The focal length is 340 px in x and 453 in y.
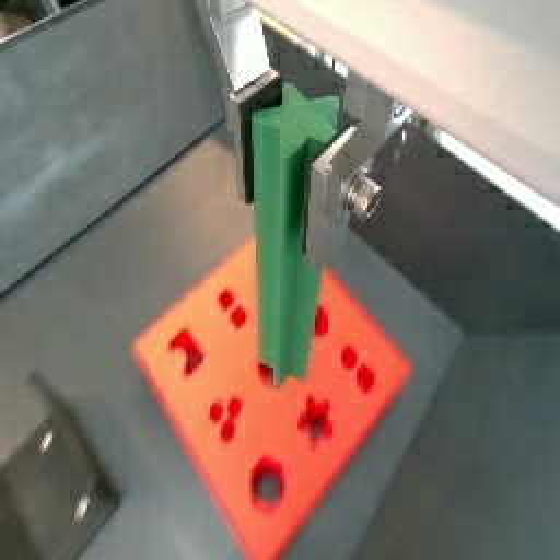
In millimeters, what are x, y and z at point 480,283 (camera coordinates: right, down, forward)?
(262, 3, 429)

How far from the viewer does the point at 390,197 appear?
18.65 inches

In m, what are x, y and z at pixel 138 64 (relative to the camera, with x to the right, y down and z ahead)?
(-0.220, -0.264, 0.552)

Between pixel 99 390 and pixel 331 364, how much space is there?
285mm

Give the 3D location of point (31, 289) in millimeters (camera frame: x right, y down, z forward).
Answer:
(-341, 11, 477)

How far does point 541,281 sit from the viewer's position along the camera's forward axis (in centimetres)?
37.8

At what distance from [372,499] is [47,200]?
53.1 cm

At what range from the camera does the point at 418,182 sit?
1.435ft

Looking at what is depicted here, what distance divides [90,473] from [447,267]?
17.86 inches

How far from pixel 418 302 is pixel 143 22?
0.545m

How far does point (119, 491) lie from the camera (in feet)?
1.230

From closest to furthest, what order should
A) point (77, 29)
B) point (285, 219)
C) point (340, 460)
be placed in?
point (285, 219), point (340, 460), point (77, 29)

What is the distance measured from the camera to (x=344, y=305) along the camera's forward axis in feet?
1.391

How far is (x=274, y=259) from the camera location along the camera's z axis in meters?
0.165

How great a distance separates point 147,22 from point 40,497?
1.745 feet

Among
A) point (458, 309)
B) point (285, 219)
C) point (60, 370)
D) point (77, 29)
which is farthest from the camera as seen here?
point (77, 29)

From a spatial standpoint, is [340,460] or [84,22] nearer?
[340,460]

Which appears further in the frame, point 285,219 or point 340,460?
point 340,460

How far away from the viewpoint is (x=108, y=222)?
531 millimetres

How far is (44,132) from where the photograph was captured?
0.490m

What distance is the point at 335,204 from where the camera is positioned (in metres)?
0.119

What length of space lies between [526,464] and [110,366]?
461 millimetres

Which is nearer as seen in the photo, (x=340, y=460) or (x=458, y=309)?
(x=340, y=460)
